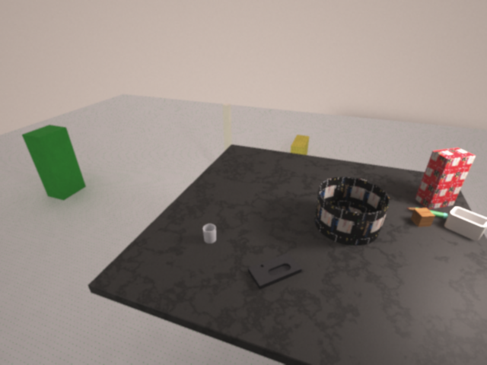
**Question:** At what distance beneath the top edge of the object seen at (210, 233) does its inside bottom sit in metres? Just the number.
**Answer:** 0.034

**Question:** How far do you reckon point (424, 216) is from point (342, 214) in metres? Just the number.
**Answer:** 0.277

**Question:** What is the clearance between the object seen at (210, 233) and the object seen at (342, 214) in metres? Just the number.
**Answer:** 0.291

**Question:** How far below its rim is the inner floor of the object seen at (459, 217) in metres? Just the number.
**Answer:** 0.044

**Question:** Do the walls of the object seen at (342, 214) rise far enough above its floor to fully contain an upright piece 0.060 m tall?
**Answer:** yes

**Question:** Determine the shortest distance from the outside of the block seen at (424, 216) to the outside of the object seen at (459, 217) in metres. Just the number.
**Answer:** 0.040

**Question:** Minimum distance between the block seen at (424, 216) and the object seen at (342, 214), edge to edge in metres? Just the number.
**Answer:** 0.113

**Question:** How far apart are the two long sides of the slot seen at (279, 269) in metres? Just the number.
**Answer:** 0.023

